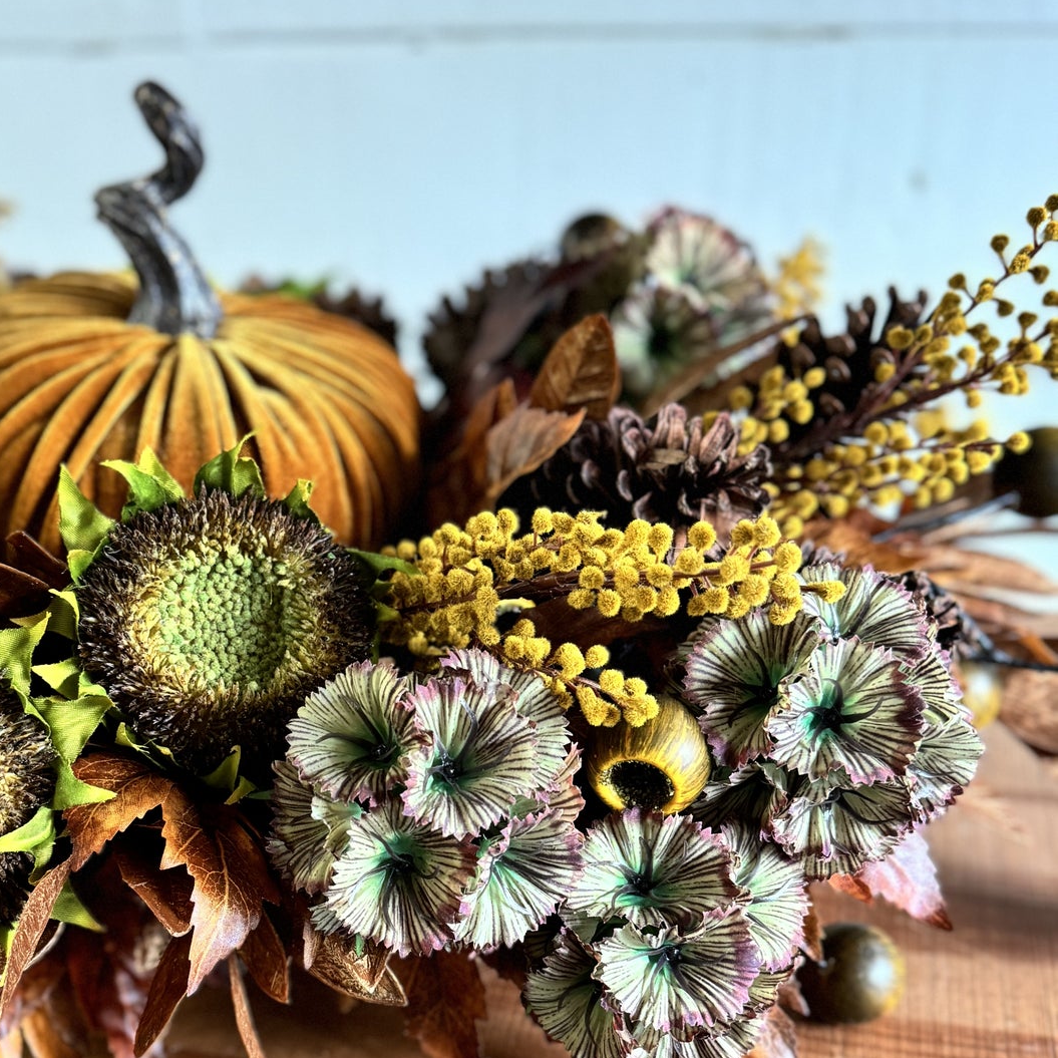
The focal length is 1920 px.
the pine cone located at (x=651, y=471) longest visible dimension (cm): 8.3
the orange velvet pumpkin depth (cm): 64.7
camera range to the pine cone located at (x=651, y=471) (cm): 59.3
